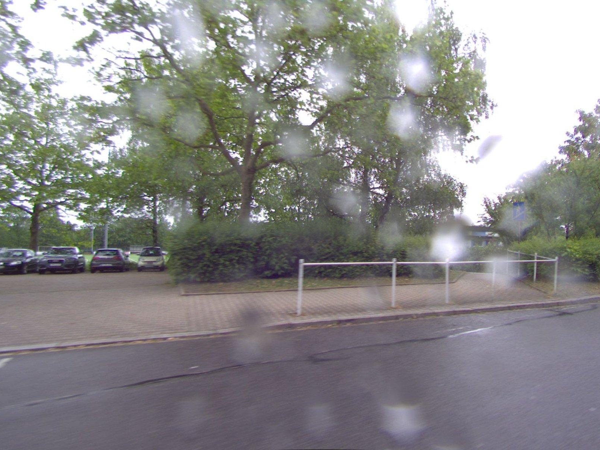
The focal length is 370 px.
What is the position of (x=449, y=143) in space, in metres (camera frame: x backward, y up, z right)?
(-10.35, 2.24, 4.29)

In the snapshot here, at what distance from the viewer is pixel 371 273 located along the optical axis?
11696 mm

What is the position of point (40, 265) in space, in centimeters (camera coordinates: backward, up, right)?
(-2133, -216, -1425)

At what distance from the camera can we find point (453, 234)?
37.4 metres

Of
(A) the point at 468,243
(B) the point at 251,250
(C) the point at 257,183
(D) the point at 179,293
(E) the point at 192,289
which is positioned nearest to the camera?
(D) the point at 179,293

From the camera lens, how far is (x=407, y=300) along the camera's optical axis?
8376 millimetres

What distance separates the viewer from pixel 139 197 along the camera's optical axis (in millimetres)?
24746

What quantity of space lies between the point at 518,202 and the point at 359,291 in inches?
380

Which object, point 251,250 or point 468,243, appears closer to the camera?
point 251,250

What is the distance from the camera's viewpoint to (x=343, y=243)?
39.1ft

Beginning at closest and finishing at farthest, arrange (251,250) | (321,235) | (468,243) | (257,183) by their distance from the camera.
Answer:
(251,250) < (321,235) < (257,183) < (468,243)

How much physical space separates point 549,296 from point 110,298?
10589 millimetres

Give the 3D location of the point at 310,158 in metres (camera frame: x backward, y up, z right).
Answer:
(-16.61, 2.89, 0.49)

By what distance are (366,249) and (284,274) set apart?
9.01 feet

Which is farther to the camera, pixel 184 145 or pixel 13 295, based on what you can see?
pixel 184 145

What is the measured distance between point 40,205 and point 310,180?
737 inches

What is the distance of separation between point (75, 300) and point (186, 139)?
7603 mm

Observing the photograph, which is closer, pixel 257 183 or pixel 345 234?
pixel 345 234

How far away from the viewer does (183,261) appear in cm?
1064

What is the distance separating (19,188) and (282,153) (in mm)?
21772

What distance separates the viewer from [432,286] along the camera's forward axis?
10.4 metres

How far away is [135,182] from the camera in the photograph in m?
20.9

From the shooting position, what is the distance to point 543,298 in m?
8.62
